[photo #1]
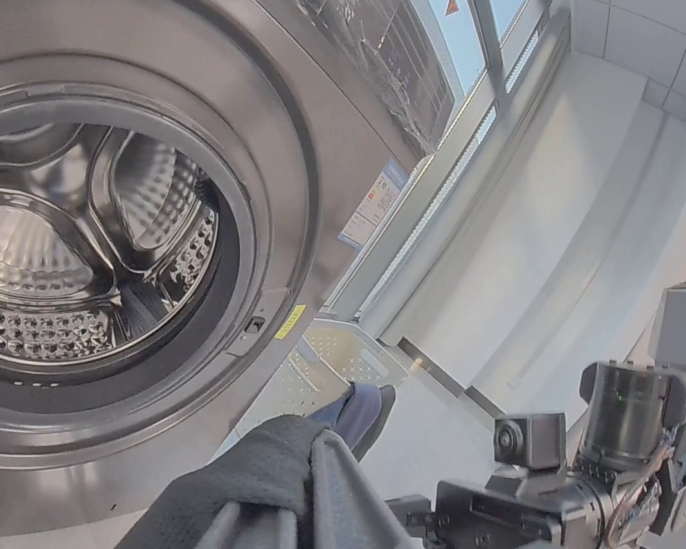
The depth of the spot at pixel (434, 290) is two hundred forty-six centimetres.
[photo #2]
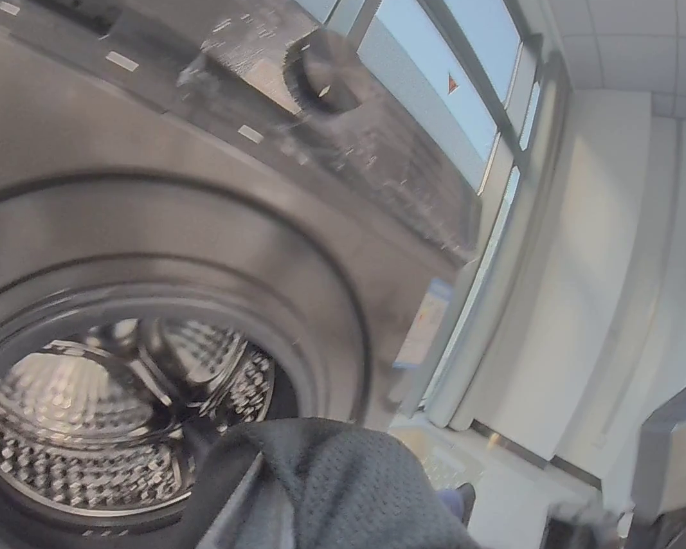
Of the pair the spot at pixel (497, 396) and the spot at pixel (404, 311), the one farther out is the spot at pixel (497, 396).
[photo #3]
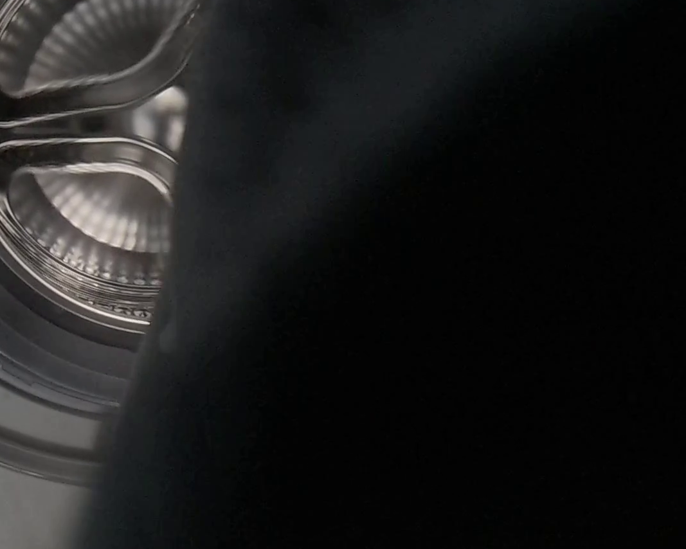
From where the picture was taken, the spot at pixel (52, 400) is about fourteen centimetres away.
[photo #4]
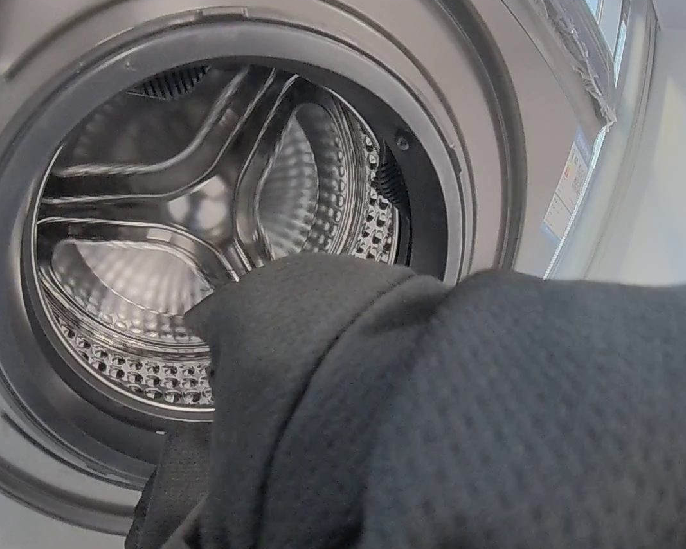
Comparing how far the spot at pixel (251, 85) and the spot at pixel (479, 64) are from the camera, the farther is the spot at pixel (251, 85).
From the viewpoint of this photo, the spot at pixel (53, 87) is ten centimetres away.
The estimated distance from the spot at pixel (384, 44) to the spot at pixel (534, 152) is seventeen centimetres.
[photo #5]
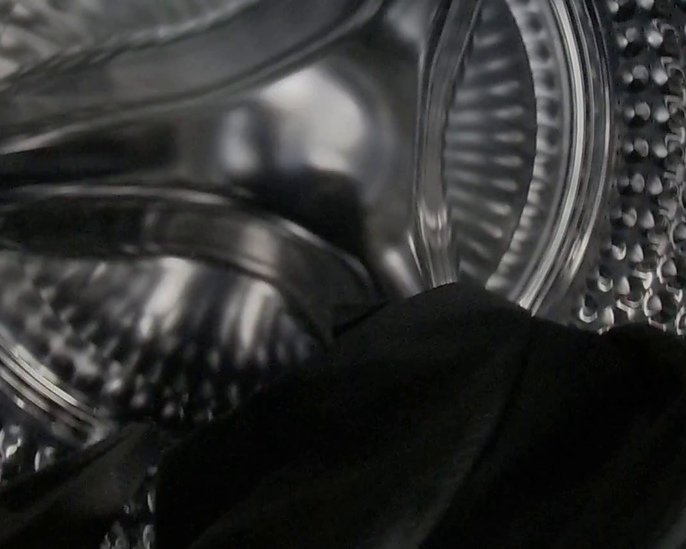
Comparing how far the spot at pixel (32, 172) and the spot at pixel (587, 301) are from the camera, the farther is the spot at pixel (587, 301).
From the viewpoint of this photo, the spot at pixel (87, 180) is thirteen centimetres away.
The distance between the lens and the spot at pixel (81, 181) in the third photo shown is thirty-three centimetres.
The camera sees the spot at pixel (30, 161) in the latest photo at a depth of twelve centimetres.
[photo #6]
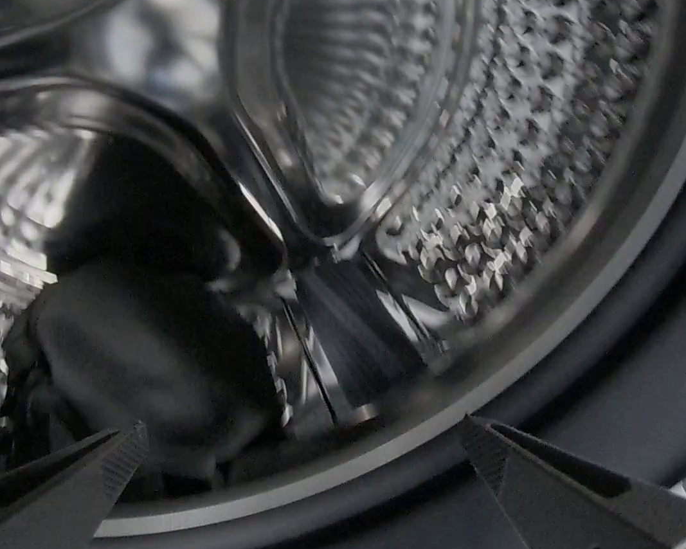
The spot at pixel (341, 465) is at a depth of fourteen centimetres.
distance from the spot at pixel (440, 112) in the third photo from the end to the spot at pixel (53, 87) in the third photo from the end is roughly twenty-two centimetres
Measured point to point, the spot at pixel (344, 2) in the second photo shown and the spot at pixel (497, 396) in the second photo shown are two hundred forty-three centimetres apart.
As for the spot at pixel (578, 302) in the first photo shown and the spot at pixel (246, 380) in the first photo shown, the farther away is the spot at pixel (578, 302) in the first photo shown.
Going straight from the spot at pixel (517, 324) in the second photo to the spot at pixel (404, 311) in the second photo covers two hundred twenty-one centimetres.
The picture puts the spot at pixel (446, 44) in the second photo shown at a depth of one hundred forty-six centimetres.
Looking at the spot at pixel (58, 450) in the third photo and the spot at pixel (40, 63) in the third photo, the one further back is the spot at pixel (40, 63) in the third photo.
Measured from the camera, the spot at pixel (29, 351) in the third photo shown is thirteen centimetres away.
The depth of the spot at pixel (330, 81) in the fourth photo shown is seventeen centimetres.
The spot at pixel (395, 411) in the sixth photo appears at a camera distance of sixteen centimetres.
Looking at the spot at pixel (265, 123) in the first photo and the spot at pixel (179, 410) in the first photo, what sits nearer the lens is the spot at pixel (265, 123) in the first photo.
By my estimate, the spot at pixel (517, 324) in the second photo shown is two hundred twenty-two centimetres from the camera.
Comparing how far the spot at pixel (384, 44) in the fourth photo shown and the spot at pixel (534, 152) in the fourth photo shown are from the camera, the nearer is the spot at pixel (384, 44) in the fourth photo shown.
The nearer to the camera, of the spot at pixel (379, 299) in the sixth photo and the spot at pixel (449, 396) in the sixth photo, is the spot at pixel (449, 396) in the sixth photo.
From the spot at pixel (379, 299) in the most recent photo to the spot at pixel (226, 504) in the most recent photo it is twenty-one centimetres.
